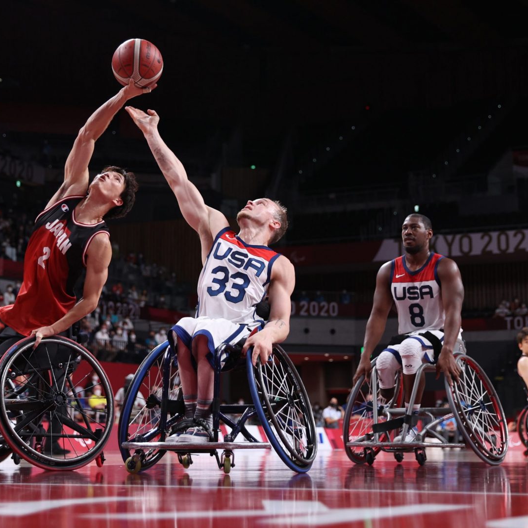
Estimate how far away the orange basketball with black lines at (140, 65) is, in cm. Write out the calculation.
Opposite edges: (111, 62), (163, 62)
True size ≈ 31.2 cm
Size in the image = 163 - 111 = 52 px
Focal length ≈ 840 px
Depth = focal length × true size / size in the image = 840 × 31.2 / 52 = 504.0 cm
